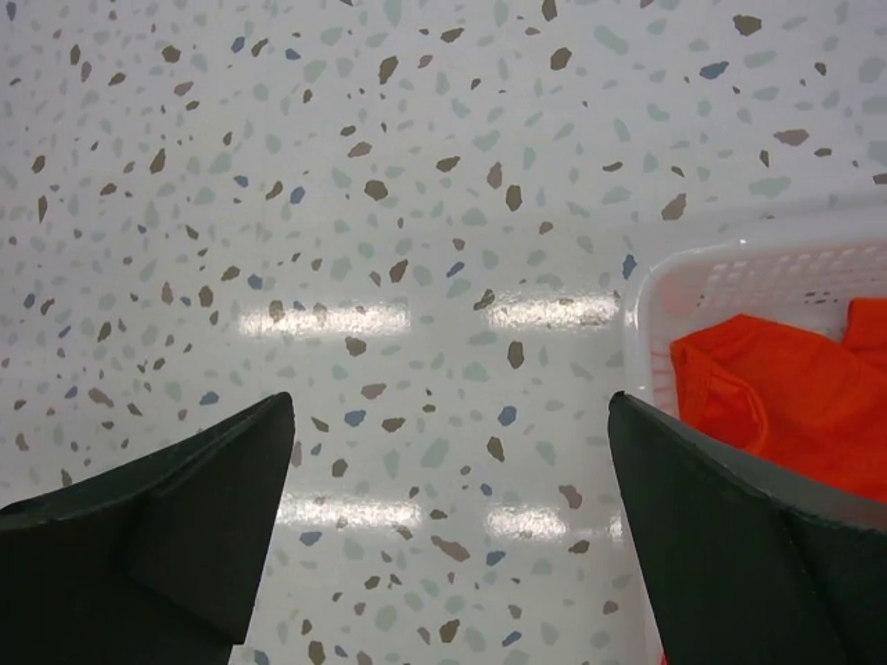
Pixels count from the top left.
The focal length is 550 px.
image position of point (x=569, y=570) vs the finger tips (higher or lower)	Lower.
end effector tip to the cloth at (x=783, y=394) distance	11.2 inches.
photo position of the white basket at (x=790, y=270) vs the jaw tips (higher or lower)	Higher.
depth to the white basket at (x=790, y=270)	11.7 inches.
